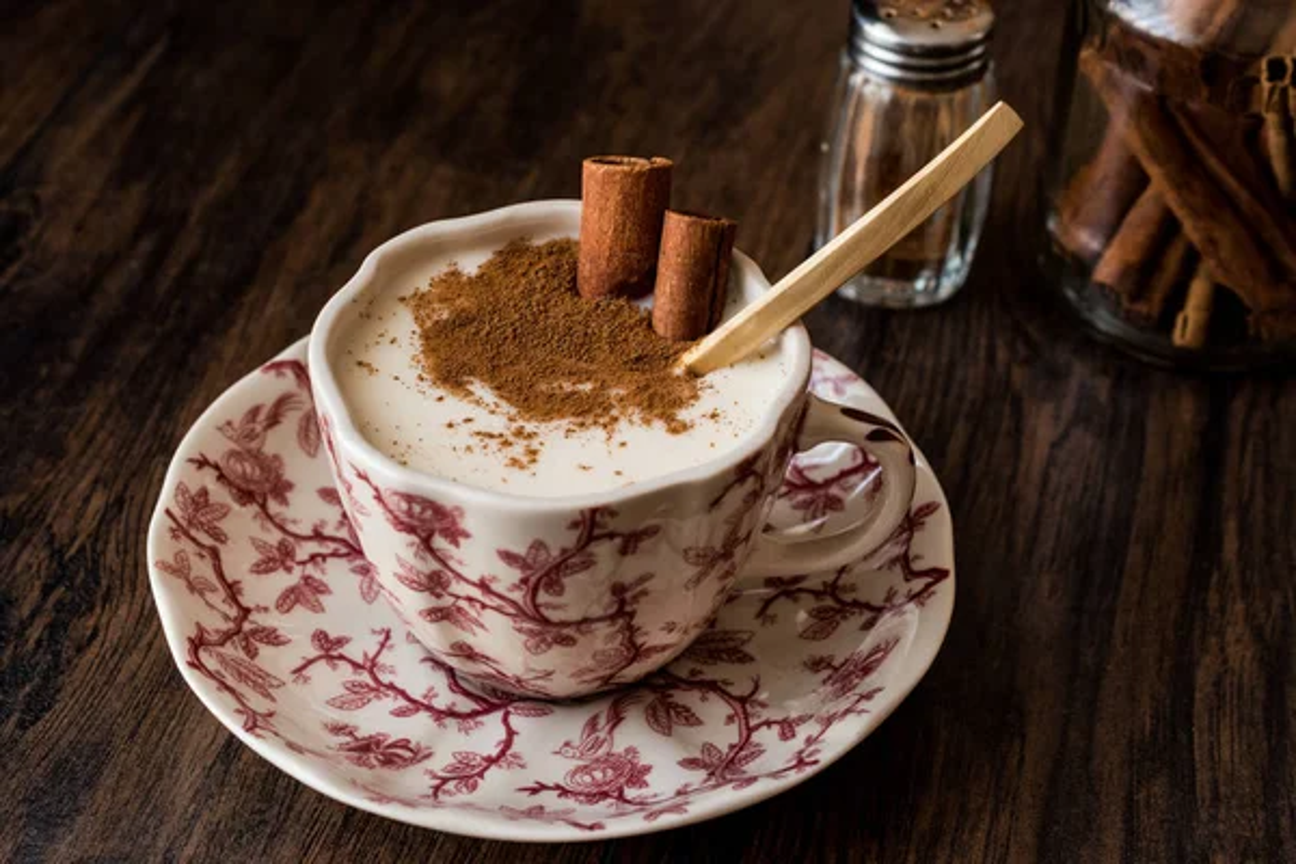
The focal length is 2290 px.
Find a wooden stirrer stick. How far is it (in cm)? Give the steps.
Location: (858, 245)
Edge pixels: (690, 370), (1018, 119)
Apparent span = sqrt((1018 - 690)^2 + (370 - 119)^2) = 413 px
Physical span ≈ 7.8 cm
Distance from the camera = focal length * physical span / apparent span = 2290 * 7.8 / 413 = 43.2 cm
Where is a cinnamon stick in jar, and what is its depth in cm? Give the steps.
Location: (1100, 195)
Edge pixels: (1074, 253), (1126, 119)
Apparent span = sqrt((1126 - 1074)^2 + (253 - 119)^2) = 144 px
Physical span ≈ 3.4 cm
Distance from the camera = focal length * physical span / apparent span = 2290 * 3.4 / 144 = 54.1 cm
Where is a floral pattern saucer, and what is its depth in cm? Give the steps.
Location: (480, 741)
Edge pixels: (156, 599), (914, 683)
Apparent span = sqrt((914 - 156)^2 + (683 - 599)^2) = 763 px
Physical span ≈ 14.7 cm
Distance from the camera = focal length * physical span / apparent span = 2290 * 14.7 / 763 = 44.1 cm
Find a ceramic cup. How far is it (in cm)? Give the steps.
Location: (599, 543)
Edge pixels: (335, 474), (875, 547)
Apparent span = sqrt((875 - 335)^2 + (547 - 474)^2) = 545 px
Physical span ≈ 9.9 cm
Distance from the camera = focal length * physical span / apparent span = 2290 * 9.9 / 545 = 41.6 cm
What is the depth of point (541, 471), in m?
0.411
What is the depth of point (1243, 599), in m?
0.485
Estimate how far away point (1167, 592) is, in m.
0.486
